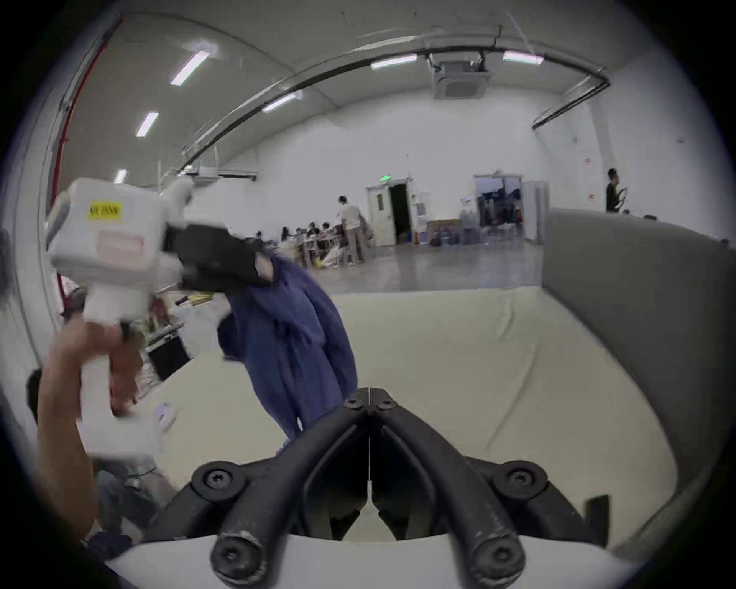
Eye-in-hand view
How far does the camera sit from the point at (301, 172)? Answer in a sentence. The point at (301, 172) appears at a camera distance of 667 cm.
camera to the point at (504, 254) distance pls
Answer in a sentence. The point at (504, 254) has a depth from the camera of 425 cm.
How far is the point at (322, 212) from where the picture was taken? Answer in a sentence. The camera is separated from the point at (322, 212) by 704 cm.
How much more remote from the camera is the point at (496, 158) than the point at (488, 435)? Answer in a sentence. The point at (496, 158) sits deeper in the scene than the point at (488, 435), by 453 cm.
Of the point at (340, 277) and the point at (429, 160), which is a longer way from the camera? Answer in a sentence. Between the point at (340, 277) and the point at (429, 160), the greater distance from the camera belongs to the point at (429, 160).
